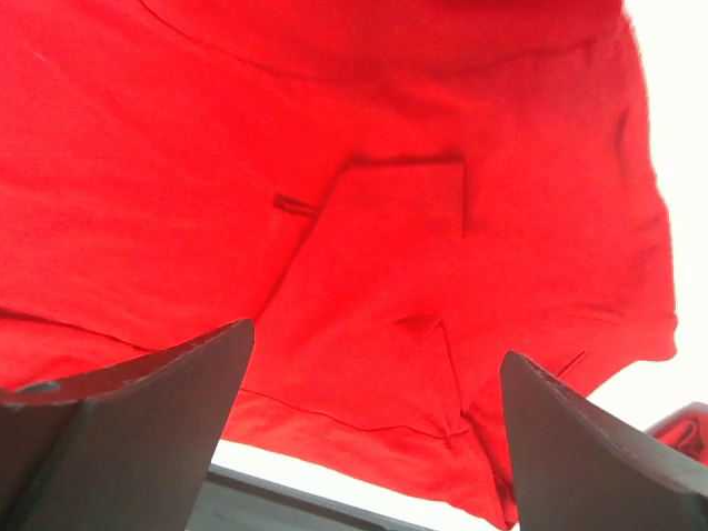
From point [550, 212], how far is point [519, 103]?
A. 21 inches B. 10 inches C. 5 inches D. 2 inches
D
From point [684, 396], how far is point [378, 220]?
A. 9 inches B. 18 inches
A
From point [471, 336], how far is point [569, 411]?
A. 7 inches B. 12 inches
A
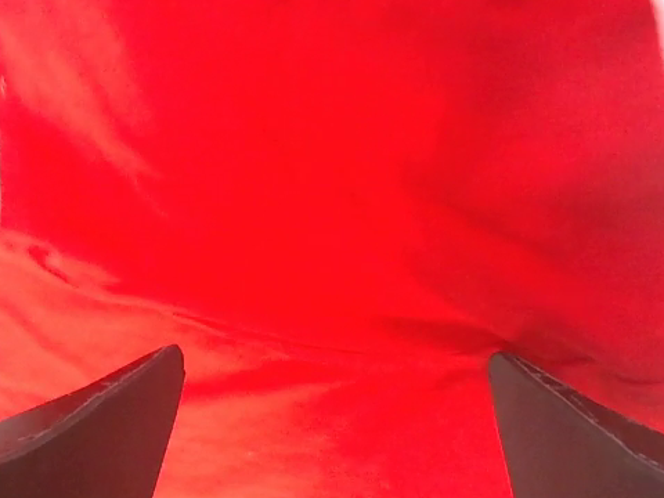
From point [538, 256], how far is point [161, 29]?
A. 3 inches B. 5 inches C. 8 inches
B
From point [619, 495], how far is point [418, 332]?
A. 2 inches B. 3 inches
B
From point [367, 379], how far is point [653, 314]?
A. 2 inches B. 3 inches
B
